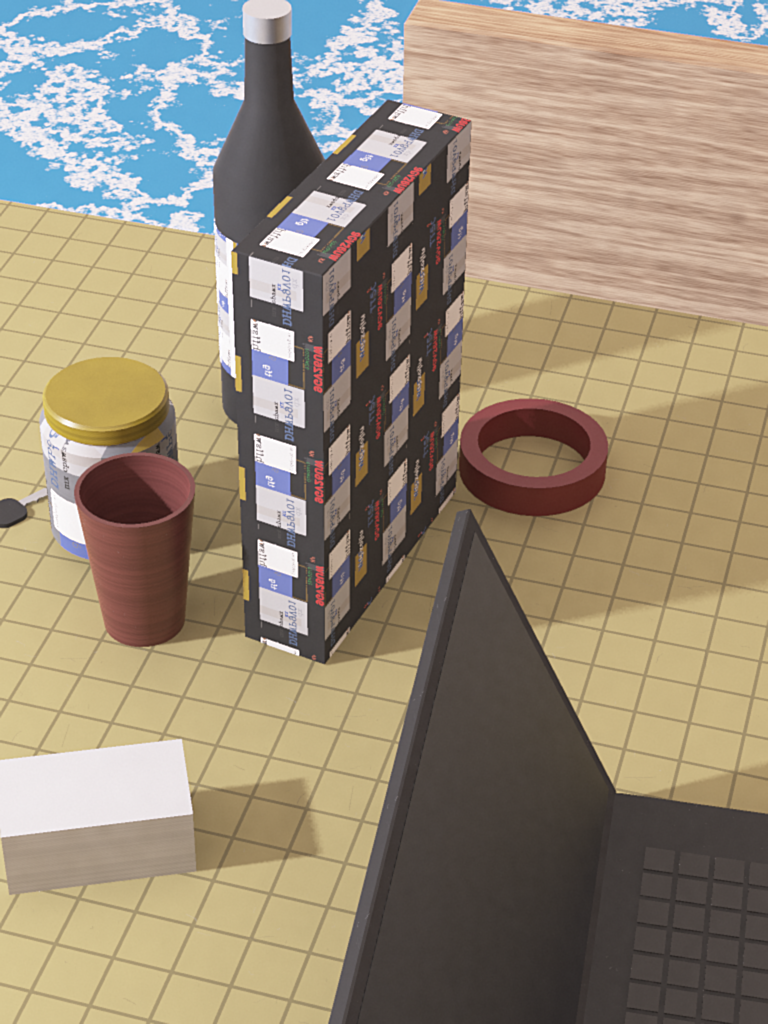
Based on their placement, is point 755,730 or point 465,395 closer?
point 755,730

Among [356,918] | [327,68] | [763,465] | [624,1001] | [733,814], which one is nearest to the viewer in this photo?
[356,918]

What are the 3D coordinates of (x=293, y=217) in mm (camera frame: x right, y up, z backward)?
(-50, 161, -1187)

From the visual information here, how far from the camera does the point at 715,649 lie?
1.335 m

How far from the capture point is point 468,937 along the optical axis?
99.1 centimetres

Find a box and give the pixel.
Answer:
[349,374]

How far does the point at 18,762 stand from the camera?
1189mm

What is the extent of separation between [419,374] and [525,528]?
15.7 centimetres

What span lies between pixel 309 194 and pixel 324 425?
12.9cm

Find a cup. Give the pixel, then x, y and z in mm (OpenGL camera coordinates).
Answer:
(138, 553), at (-144, -24, -1271)

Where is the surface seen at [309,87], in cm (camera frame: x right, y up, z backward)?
(-11.1, 63.2, -323.0)

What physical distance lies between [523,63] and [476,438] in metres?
1.194

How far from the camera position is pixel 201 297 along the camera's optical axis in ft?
5.351

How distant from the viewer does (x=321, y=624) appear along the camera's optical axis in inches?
51.13

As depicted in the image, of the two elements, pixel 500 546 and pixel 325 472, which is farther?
pixel 500 546

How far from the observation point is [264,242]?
116.7 centimetres

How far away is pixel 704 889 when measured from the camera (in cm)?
116.7

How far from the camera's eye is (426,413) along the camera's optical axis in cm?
135.3

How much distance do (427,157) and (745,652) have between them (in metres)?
0.362
